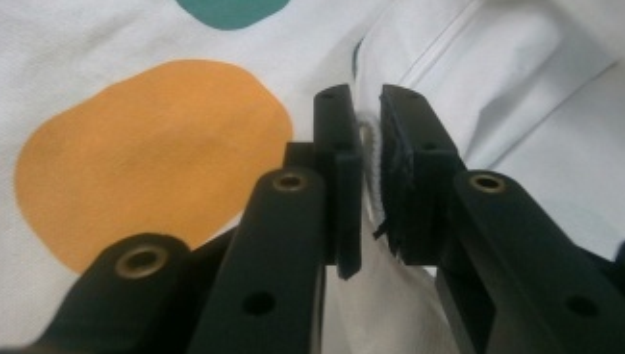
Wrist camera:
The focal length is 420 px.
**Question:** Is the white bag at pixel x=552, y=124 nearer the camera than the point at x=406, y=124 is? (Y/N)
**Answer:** N

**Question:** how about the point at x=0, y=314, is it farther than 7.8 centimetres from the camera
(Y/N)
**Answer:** Y

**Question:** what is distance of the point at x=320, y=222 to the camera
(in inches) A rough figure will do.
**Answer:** 3

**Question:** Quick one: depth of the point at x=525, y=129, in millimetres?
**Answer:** 190

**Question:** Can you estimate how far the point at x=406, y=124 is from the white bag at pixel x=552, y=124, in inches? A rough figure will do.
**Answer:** 6

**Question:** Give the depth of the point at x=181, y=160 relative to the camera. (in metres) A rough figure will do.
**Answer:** 0.16

